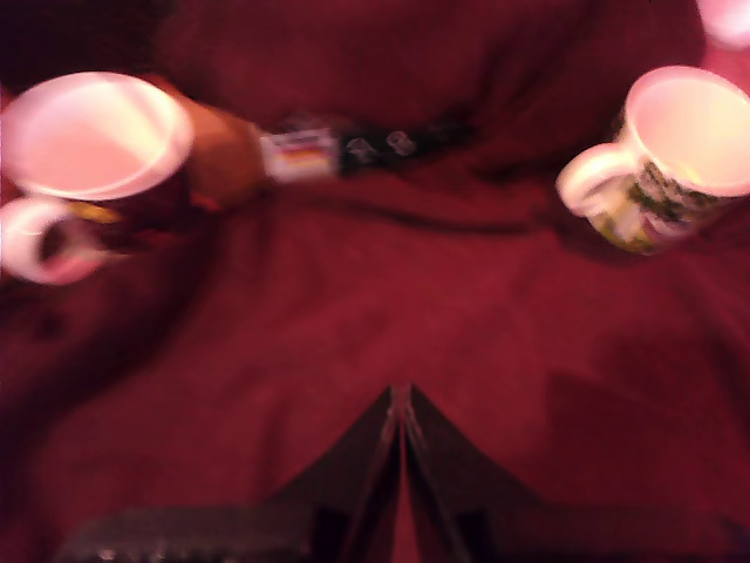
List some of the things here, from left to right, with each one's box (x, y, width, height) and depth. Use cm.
dark red mug: [0, 73, 195, 211], 26.9 cm
white floral mug: [557, 66, 193, 189], 32.7 cm

